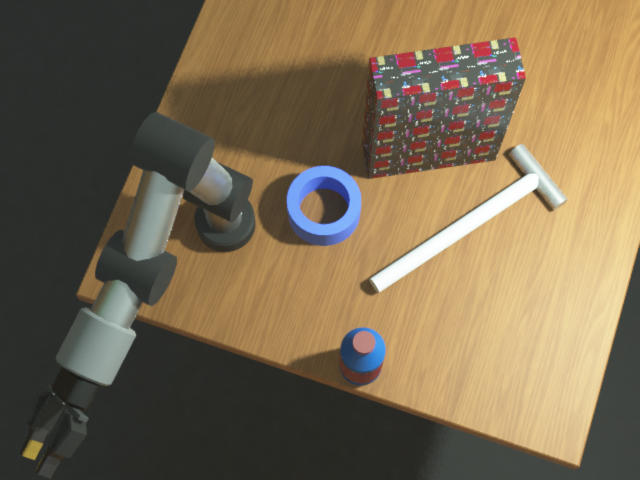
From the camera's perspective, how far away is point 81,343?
4.324 feet

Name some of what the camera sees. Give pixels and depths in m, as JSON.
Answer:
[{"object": "box", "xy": [440, 106], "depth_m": 1.520}, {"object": "hammer", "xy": [477, 217], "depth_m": 1.679}]

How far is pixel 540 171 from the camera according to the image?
170.2cm

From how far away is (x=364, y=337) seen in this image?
1.508m

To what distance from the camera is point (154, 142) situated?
127.0cm

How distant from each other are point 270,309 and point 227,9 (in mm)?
509

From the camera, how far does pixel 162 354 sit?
254.2cm

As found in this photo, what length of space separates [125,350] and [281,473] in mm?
1184

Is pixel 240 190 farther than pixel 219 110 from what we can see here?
No

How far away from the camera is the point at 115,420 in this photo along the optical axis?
8.177 ft

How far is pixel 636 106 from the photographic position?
1768 mm

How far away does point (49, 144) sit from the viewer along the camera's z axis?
271.3 cm

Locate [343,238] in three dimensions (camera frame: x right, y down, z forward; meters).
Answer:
(0.035, -0.002, 1.684)

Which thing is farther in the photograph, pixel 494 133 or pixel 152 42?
pixel 152 42

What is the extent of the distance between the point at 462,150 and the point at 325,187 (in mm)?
214

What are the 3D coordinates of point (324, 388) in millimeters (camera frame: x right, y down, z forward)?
(10, 331, 2517)

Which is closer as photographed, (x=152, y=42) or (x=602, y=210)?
(x=602, y=210)

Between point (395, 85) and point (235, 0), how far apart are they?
0.465 meters
